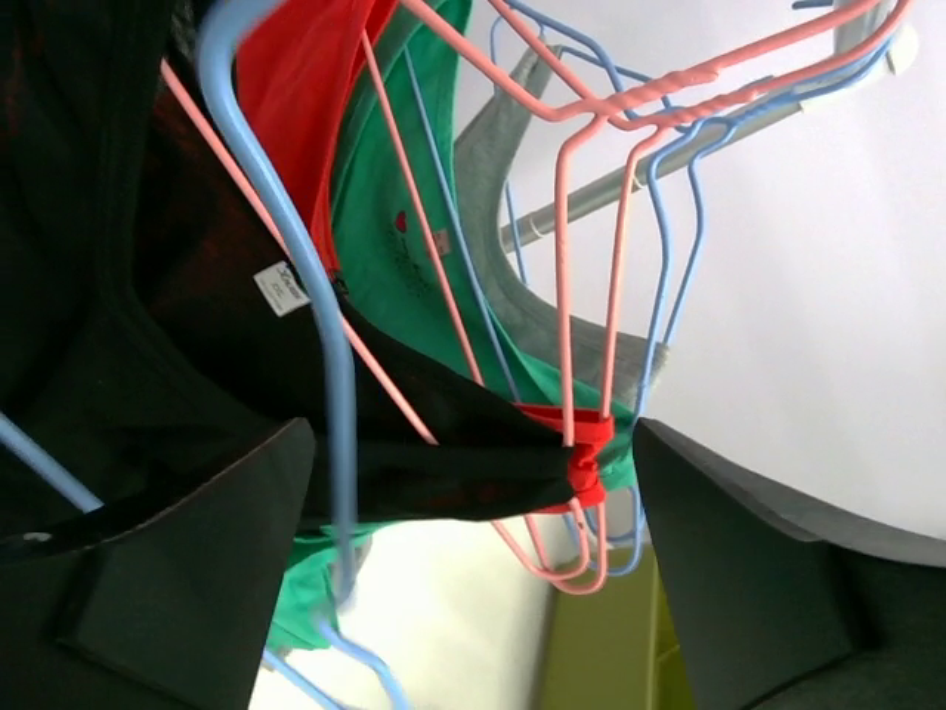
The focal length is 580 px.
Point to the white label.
(283, 289)
